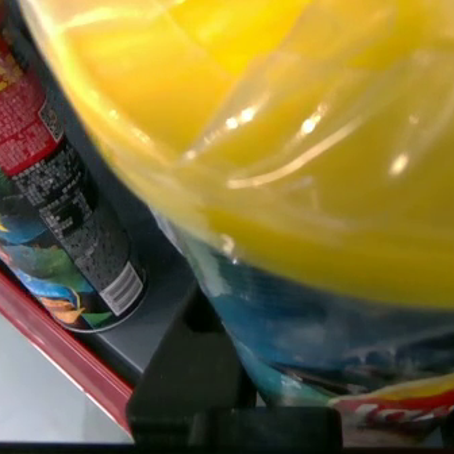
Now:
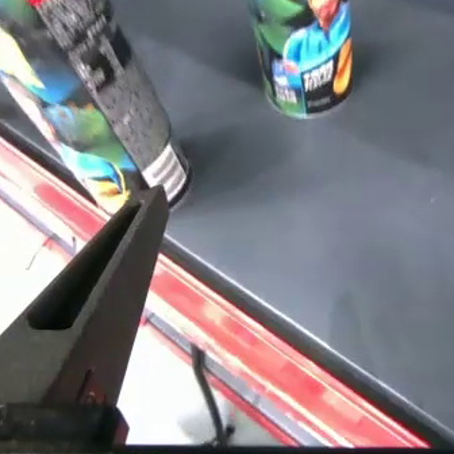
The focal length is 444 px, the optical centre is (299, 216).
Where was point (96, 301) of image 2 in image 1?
on the gripper
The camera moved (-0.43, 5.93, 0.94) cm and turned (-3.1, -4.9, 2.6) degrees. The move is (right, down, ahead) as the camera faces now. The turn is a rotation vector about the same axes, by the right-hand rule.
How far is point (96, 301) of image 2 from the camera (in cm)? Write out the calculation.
Same point in image 1: it moves with the camera, so can't triangulate
Estimated depth ≈ 8.3 cm
